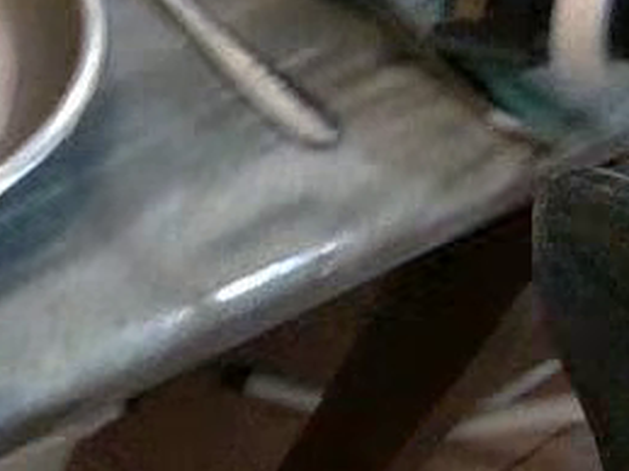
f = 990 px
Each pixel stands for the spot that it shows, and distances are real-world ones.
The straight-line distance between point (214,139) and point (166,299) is 53 millimetres.
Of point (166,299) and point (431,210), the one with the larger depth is point (431,210).
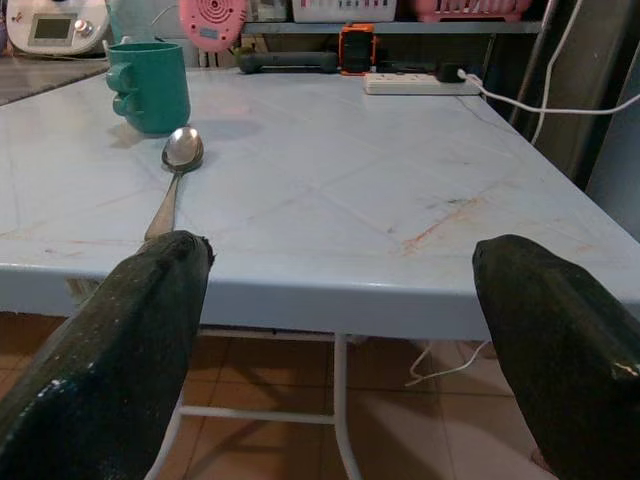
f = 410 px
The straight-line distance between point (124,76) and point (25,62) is 783 millimetres.
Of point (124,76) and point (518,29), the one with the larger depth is point (518,29).
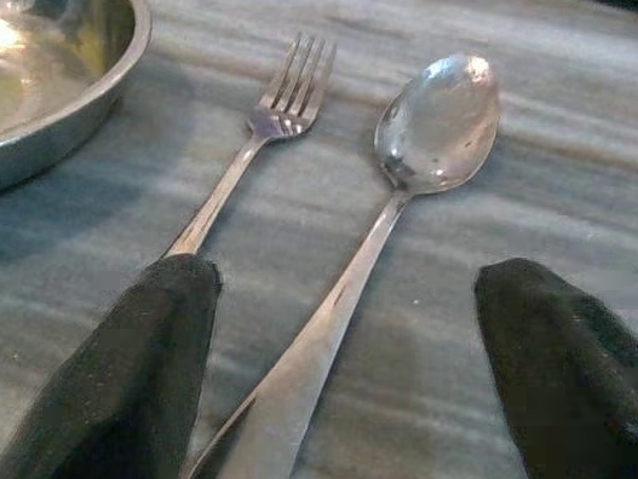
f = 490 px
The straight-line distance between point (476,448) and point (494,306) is 39 millimetres.
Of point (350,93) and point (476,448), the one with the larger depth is point (350,93).
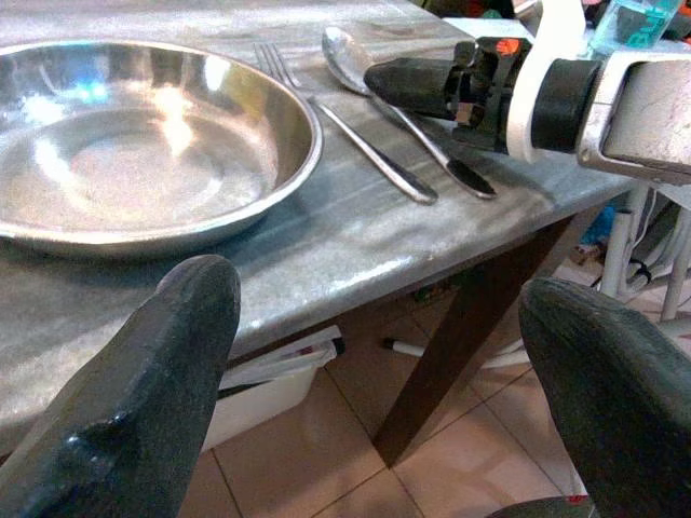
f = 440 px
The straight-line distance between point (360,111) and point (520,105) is 111 millimetres.
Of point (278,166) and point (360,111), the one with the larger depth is point (360,111).
